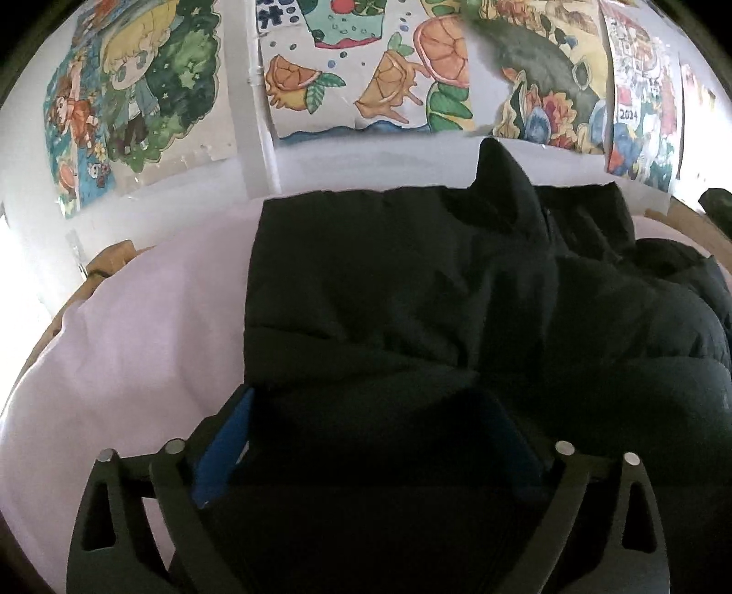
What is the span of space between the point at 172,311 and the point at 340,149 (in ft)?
0.903

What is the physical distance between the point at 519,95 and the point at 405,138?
187mm

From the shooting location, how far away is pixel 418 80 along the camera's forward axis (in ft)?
0.844

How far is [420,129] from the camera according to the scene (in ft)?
0.981

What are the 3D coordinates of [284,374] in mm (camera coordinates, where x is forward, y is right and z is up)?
(113, -35, -29)

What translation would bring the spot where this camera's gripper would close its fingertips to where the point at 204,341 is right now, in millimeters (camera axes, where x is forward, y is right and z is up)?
(18, -100, 14)

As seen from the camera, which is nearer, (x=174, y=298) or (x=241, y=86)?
(x=174, y=298)

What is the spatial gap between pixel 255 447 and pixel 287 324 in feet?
0.191

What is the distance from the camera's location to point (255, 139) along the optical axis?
293 millimetres

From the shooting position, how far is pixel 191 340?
14.7 cm

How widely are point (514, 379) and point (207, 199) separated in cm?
42.2

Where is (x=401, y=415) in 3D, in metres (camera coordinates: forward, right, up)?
(0.108, 0.013, -0.044)

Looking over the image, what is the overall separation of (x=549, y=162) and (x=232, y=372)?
475 mm

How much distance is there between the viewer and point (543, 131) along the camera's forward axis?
0.293 metres

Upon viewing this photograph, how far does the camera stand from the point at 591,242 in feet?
0.658

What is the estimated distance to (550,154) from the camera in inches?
12.37

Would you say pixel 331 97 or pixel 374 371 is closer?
pixel 374 371

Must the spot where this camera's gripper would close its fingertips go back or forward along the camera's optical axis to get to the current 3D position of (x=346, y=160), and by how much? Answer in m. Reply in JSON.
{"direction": "forward", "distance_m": 0.193}

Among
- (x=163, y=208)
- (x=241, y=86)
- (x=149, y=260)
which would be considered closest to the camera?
(x=149, y=260)

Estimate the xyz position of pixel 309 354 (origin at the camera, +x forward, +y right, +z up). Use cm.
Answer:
(11.8, -2.6, -2.0)

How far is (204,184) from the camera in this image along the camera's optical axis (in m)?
0.324

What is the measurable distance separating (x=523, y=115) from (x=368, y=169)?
0.800 feet

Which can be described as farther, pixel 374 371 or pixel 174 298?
pixel 174 298

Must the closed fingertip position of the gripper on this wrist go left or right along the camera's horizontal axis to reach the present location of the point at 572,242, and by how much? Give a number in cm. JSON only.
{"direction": "right", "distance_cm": 18.7}

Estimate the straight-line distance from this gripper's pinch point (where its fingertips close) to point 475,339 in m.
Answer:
0.057

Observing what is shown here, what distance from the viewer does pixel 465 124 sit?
11.60 inches

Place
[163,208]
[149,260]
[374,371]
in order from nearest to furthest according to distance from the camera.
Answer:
[374,371], [149,260], [163,208]
